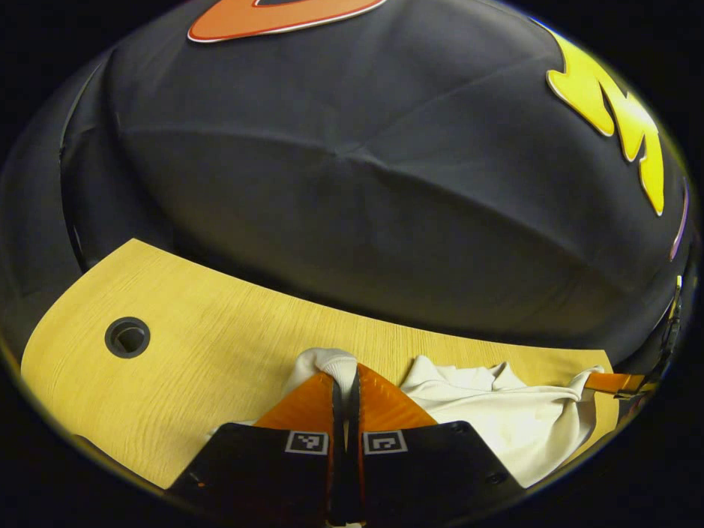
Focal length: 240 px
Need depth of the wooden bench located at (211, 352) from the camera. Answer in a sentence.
The camera is separated from the wooden bench located at (211, 352) by 0.213m.
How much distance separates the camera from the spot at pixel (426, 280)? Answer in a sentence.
In this image, the depth of the spot at pixel (426, 280) is roughly 0.252m.
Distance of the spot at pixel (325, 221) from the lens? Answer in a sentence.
Along the camera's viewing axis, the spot at pixel (325, 221) is 0.221m out.
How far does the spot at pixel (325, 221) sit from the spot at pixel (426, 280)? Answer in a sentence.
The vector from the spot at pixel (426, 280) to the spot at pixel (325, 221) has a length of 0.129m.
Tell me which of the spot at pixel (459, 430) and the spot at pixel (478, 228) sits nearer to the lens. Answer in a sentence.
Measured from the camera, the closer of the spot at pixel (459, 430) and the spot at pixel (478, 228) is the spot at pixel (459, 430).
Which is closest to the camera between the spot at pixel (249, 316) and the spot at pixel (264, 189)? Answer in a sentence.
Checking the spot at pixel (249, 316) against the spot at pixel (264, 189), the one with less depth is the spot at pixel (264, 189).
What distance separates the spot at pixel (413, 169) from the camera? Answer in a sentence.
The estimated depth of the spot at pixel (413, 169) from the camera is 0.179m.
